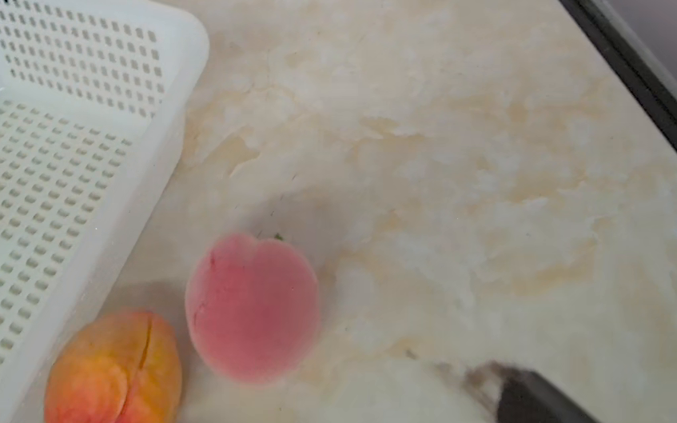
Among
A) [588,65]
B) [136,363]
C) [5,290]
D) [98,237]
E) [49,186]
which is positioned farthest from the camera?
[588,65]

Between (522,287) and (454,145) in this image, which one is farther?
(454,145)

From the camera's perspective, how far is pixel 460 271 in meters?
0.371

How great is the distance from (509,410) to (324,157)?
1.023ft

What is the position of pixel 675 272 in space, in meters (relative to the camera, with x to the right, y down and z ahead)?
(0.194, 0.028, 0.373)

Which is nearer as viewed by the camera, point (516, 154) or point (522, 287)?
point (522, 287)

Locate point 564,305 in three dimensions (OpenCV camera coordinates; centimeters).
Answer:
(12.8, 4.7, 36.3)

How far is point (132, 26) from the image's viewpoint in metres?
0.335

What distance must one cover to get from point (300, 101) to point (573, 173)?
0.197 meters

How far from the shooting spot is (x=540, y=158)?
1.336 ft

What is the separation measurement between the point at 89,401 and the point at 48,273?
0.440ft

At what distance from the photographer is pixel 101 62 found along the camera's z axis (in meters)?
0.370

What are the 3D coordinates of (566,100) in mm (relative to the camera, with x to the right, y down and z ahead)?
(164, -81, 429)

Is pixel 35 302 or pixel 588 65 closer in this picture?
pixel 35 302

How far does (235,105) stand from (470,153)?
0.181 metres

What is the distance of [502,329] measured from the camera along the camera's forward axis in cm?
35.6

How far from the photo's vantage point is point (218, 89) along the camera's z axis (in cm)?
43.3

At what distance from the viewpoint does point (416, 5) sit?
47.5 centimetres

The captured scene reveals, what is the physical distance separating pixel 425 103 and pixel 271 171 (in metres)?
0.130

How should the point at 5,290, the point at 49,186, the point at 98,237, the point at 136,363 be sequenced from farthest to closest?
the point at 49,186, the point at 5,290, the point at 136,363, the point at 98,237

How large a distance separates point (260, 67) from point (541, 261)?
0.245 meters

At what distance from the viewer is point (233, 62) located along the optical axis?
0.446 metres

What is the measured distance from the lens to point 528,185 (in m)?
0.398
